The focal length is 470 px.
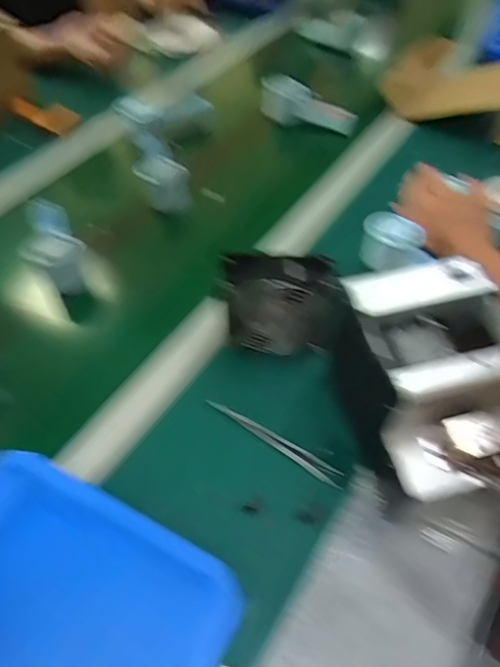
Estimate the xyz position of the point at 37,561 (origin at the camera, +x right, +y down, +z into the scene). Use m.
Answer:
(-0.187, 0.201, 0.412)

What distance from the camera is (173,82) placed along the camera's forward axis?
1263 millimetres

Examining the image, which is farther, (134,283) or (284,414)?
(134,283)

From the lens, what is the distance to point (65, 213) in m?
0.681

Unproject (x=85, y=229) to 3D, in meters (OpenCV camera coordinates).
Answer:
(-0.252, -0.160, 0.715)

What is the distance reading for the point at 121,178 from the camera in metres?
0.690

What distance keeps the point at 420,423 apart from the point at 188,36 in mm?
1150

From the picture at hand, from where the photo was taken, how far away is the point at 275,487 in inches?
17.69

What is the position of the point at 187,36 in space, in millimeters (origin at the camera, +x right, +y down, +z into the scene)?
(-154, -732, 1152)

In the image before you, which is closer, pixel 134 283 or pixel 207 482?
pixel 207 482

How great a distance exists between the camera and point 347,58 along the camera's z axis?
1233 millimetres

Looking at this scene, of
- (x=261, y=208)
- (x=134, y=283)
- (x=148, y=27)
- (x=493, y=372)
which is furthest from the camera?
(x=148, y=27)

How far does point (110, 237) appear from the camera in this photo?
725mm

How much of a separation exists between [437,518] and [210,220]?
525 millimetres

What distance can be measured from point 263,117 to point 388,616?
0.854 meters

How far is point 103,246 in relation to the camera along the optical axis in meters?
0.728

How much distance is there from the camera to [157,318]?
77.7cm

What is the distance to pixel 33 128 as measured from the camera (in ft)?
2.794

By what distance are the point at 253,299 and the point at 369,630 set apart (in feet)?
1.020

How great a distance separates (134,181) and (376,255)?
36.8cm

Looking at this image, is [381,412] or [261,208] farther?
[261,208]

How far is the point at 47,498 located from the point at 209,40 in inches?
42.49

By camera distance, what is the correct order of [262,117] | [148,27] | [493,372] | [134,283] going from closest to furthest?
[493,372] < [134,283] < [262,117] < [148,27]
